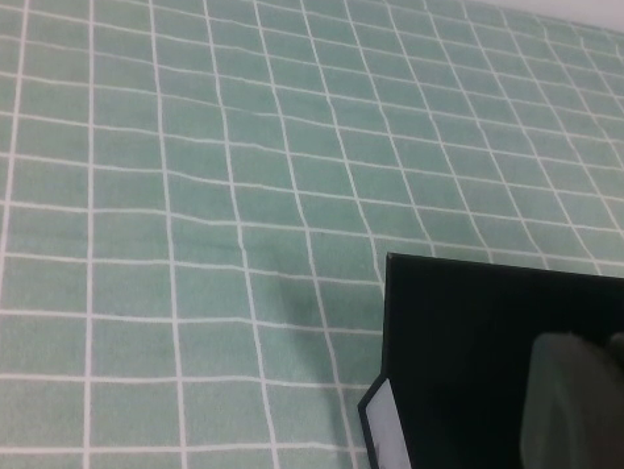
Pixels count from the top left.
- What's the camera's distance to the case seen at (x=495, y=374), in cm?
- Estimated at 42 centimetres.
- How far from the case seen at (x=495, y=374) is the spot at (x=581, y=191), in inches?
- My estimate is 13 inches.
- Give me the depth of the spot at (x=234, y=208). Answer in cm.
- That's 54 centimetres.
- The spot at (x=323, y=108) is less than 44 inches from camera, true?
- yes
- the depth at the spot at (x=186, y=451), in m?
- Its depth is about 0.41 metres.
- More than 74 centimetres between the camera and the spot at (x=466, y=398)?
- no
